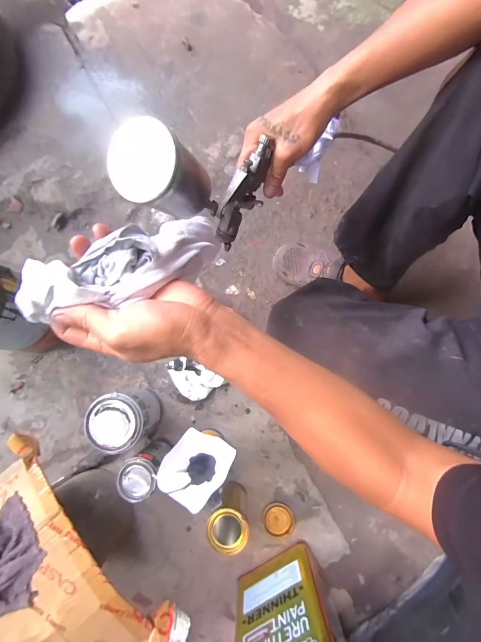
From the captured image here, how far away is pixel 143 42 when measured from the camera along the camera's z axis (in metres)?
0.799

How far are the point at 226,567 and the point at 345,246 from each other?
69.8 cm

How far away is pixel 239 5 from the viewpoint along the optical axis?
81.3cm

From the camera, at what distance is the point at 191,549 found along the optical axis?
602 millimetres

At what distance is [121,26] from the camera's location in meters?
0.807

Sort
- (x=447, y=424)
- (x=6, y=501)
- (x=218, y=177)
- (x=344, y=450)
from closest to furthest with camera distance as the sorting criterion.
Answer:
(x=344, y=450)
(x=447, y=424)
(x=6, y=501)
(x=218, y=177)

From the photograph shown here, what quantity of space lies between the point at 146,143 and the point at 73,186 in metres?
0.534

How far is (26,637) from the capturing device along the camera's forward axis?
0.399 metres

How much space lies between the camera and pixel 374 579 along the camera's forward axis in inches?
23.64

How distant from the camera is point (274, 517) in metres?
0.602

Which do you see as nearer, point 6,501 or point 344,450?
point 344,450

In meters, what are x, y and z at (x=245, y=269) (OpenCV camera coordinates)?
(0.013, -0.124, 0.706)

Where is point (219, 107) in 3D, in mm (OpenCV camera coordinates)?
(-55, -568, 775)

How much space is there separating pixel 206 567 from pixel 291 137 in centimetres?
77.5

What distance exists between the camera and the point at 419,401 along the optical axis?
38.5cm

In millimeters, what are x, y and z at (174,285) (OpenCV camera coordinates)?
(-61, -33, 267)

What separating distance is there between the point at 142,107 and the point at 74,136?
0.194m

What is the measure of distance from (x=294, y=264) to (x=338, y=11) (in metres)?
0.801

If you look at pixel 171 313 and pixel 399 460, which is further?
pixel 399 460

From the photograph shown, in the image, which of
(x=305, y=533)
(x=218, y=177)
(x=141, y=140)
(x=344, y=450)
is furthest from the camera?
(x=218, y=177)

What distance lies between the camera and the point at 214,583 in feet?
1.954

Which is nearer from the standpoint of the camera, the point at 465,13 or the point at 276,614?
the point at 465,13

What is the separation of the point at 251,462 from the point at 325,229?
22.80 inches
